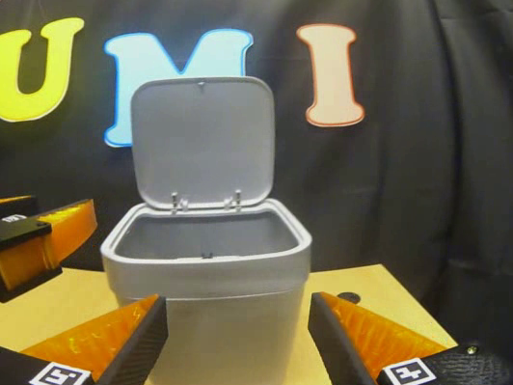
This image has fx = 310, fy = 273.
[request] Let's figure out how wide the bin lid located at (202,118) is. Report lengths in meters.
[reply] Around 0.199 m, I'd say.
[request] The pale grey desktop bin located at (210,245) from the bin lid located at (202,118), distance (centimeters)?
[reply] 20.7 cm
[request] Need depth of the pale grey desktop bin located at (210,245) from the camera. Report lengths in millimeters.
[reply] It's about 437 mm away.
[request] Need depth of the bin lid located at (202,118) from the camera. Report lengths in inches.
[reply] 16.1 in.
